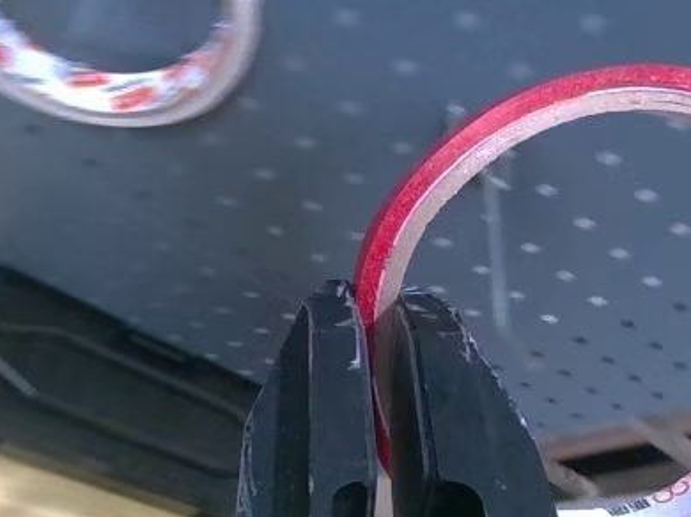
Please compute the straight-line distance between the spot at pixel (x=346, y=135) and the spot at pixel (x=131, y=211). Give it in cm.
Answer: Looks like 10.7 cm.
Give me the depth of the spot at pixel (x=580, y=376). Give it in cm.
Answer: Roughly 37.6 cm.
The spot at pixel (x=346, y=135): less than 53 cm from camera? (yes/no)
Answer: yes
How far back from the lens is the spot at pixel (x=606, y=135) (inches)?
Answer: Close to 9.4 in.
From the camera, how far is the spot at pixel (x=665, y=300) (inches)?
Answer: Estimated at 12.3 in.
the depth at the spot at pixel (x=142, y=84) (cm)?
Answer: Around 22.2 cm.
